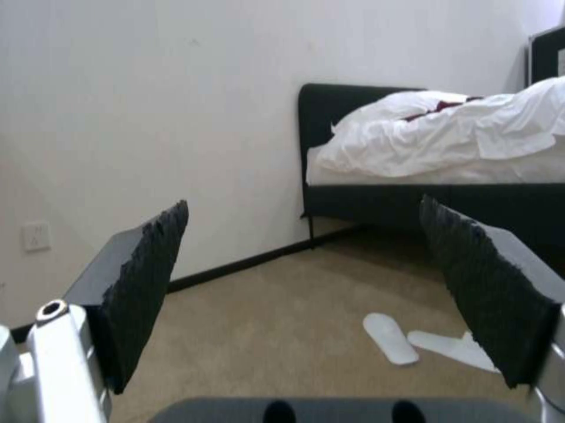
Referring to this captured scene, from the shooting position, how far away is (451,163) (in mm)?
990

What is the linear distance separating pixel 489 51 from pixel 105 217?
3.614m

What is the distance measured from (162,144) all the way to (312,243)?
1004mm

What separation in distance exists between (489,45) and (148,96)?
3325 millimetres

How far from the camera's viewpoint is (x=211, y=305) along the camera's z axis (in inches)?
48.76

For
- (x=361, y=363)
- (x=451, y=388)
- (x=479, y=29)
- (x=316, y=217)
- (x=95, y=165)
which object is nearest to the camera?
(x=451, y=388)

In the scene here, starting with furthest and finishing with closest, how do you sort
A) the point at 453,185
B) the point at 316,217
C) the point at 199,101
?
the point at 316,217
the point at 199,101
the point at 453,185

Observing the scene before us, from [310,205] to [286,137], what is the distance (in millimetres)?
352

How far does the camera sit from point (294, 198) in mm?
1807

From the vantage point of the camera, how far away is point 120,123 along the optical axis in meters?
1.279

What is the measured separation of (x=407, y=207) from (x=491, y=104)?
0.402 meters

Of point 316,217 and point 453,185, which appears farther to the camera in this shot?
point 316,217

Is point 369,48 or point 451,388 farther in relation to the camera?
point 369,48

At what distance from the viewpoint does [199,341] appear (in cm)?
98.5

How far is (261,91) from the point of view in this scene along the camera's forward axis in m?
1.649

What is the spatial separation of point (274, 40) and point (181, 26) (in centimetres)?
52.5

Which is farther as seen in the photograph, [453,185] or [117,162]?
[117,162]

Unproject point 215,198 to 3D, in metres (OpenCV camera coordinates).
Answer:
(-0.365, -0.053, 1.527)

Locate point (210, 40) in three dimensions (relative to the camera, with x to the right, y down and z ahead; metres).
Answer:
(-0.381, -0.672, 1.484)

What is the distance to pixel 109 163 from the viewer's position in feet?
4.121

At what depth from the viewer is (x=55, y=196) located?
1154mm

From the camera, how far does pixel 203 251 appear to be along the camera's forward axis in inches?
58.86

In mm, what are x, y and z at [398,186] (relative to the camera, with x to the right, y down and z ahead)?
(483, -81, 1205)
